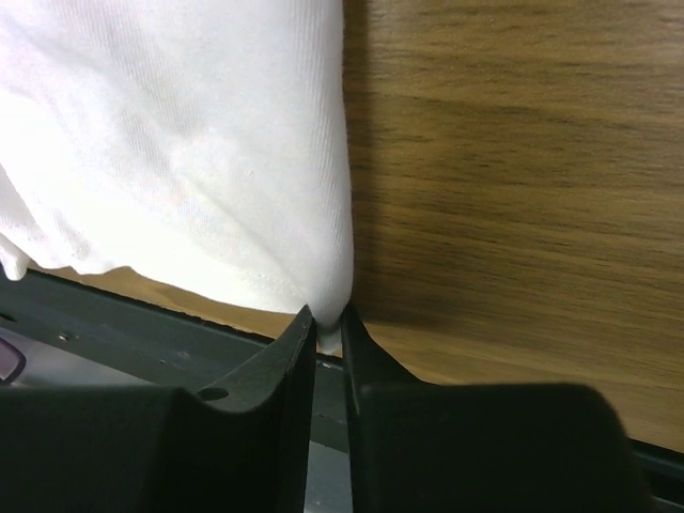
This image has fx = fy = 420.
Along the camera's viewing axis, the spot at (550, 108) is 7.3 cm out.
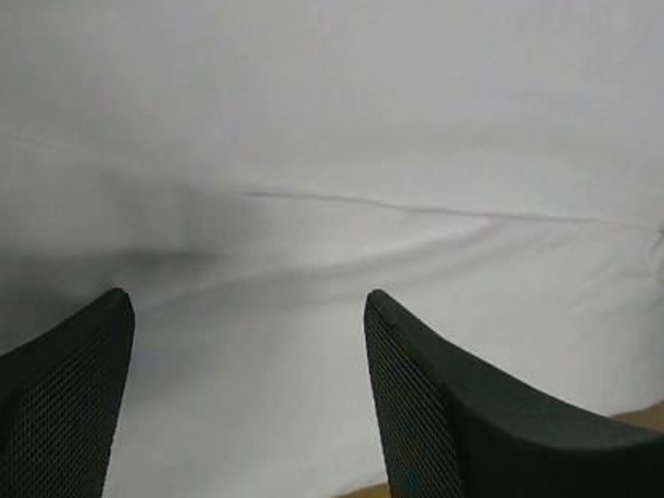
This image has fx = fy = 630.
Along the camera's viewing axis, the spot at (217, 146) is 15.3 cm out.
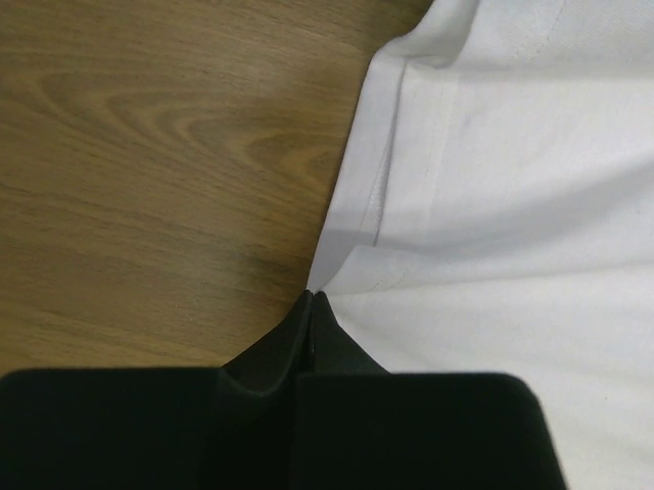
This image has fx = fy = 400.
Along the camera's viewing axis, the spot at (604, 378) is 19.2 cm out.
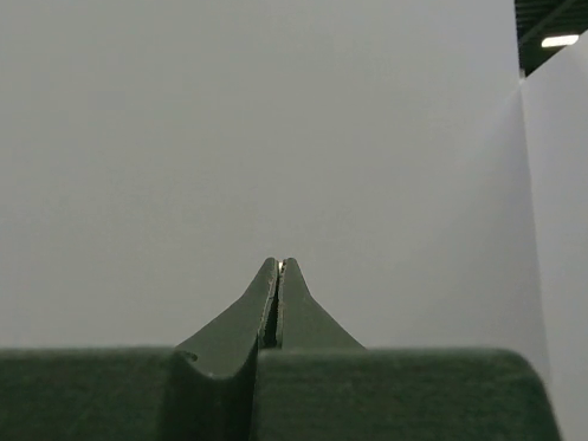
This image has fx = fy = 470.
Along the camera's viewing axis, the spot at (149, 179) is 70.4 cm out.
